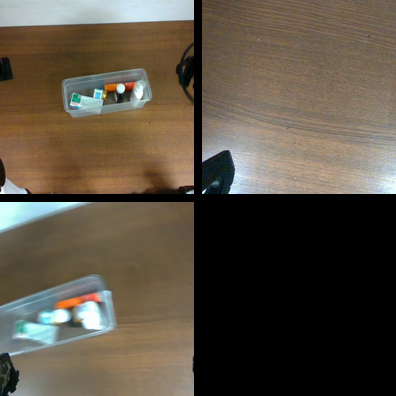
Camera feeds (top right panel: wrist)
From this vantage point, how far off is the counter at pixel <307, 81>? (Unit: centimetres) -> I'd estimate 30.4cm.
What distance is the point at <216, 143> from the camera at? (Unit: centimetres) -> Around 33.6cm.
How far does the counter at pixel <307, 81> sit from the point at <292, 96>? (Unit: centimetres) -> approx 3.8cm
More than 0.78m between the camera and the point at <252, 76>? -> Nope.
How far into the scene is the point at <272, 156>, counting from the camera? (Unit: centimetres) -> 32.4cm from the camera.
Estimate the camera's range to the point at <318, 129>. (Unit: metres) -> That's 0.309m.
